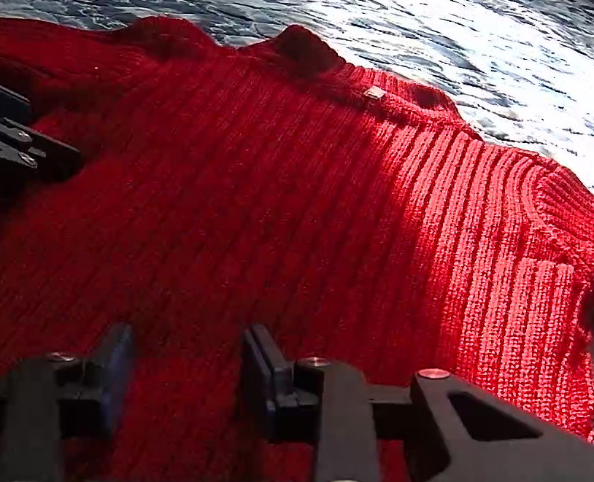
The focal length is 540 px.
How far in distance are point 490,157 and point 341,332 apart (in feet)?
0.557

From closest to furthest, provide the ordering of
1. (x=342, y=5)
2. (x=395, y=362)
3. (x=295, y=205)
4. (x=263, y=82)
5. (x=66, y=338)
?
(x=66, y=338)
(x=395, y=362)
(x=295, y=205)
(x=263, y=82)
(x=342, y=5)

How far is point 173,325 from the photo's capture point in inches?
6.49

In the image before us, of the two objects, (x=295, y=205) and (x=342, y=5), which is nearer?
(x=295, y=205)

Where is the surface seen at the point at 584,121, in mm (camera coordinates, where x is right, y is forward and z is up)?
(265, 436, 101)

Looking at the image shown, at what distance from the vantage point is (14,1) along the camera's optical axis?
1.287 feet

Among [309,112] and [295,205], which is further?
[309,112]

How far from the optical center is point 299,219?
0.707 feet

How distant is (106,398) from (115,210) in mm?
116

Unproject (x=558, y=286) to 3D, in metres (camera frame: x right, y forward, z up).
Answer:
(0.111, 0.209, -0.020)

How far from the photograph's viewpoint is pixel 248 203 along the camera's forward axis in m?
0.216

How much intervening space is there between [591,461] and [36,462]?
2.96 inches

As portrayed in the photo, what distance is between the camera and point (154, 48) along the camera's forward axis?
311 millimetres

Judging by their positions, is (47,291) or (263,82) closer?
(47,291)

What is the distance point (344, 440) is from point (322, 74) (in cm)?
28.2

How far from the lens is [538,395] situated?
0.172 meters

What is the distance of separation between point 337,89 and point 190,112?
0.324 feet

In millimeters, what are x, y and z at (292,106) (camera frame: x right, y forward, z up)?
(-1, 290, 72)

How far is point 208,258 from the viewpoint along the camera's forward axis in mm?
189

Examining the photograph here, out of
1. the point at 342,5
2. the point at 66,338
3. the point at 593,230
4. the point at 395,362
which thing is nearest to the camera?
the point at 66,338

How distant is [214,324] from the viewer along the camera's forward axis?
0.556ft

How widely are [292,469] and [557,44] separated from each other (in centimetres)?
74.4

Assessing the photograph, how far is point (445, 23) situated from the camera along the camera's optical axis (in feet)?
1.962
